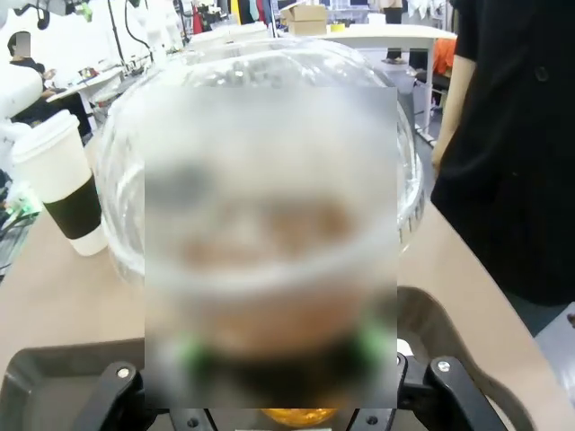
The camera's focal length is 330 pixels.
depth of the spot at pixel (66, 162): 28.5 cm
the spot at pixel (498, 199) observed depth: 39.0 cm
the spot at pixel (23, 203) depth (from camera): 67.9 cm
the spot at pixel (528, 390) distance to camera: 17.6 cm
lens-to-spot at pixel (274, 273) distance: 8.2 cm
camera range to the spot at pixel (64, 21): 174.8 cm
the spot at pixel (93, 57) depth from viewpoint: 192.2 cm
